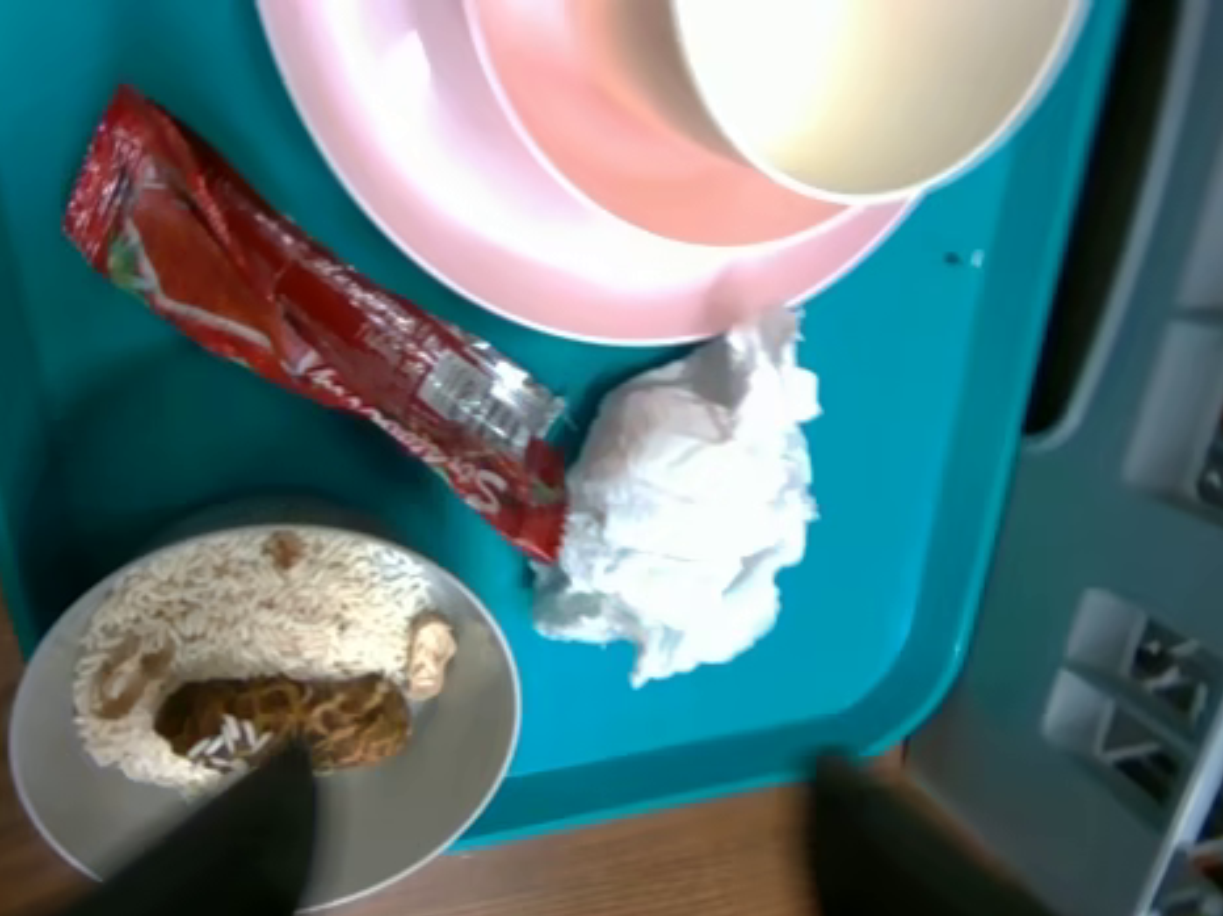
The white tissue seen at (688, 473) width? about 6.2 cm
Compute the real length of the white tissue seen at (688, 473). about 9.1 cm
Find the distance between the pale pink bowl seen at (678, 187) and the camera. about 18.5 cm
